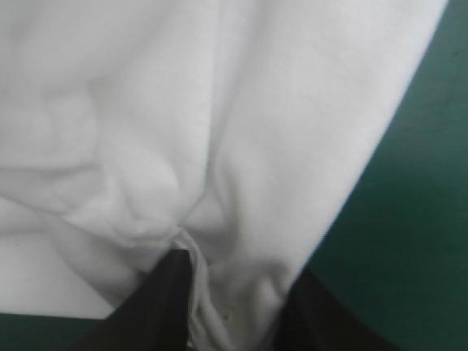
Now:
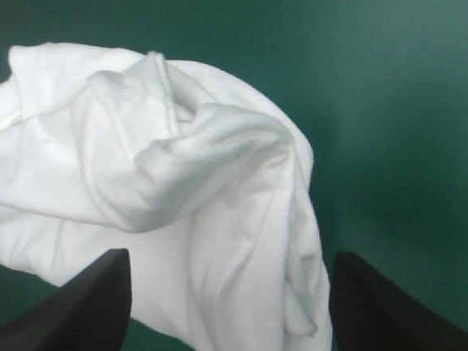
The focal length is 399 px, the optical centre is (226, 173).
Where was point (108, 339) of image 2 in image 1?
on the gripper
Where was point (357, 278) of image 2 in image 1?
on the gripper
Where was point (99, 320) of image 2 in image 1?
on the gripper
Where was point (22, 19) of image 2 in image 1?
out of view
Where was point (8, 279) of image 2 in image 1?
out of view
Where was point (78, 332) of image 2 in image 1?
on the gripper
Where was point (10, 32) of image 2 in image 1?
out of view
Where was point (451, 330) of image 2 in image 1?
on the gripper
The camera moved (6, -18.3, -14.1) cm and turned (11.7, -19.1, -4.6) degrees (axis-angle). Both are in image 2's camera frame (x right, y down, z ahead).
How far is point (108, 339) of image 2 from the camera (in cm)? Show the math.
Same point in image 1: it moves with the camera, so can't triangulate
Depth ≈ 10.2 cm
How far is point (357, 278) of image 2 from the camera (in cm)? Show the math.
Same point in image 1: it moves with the camera, so can't triangulate
Depth ≈ 10.0 cm
